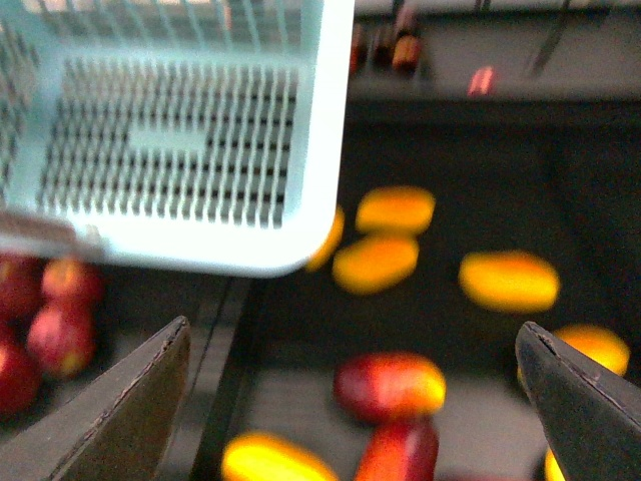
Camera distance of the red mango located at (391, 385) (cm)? I'd say 41.7 centimetres.
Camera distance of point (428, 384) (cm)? I'd say 41.8 centimetres.
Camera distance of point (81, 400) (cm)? I'd say 6.9 centimetres.
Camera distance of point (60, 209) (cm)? I'd say 42.4 centimetres.
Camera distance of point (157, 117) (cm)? I'd say 43.8 centimetres.
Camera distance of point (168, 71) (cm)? I'd say 44.3 centimetres.
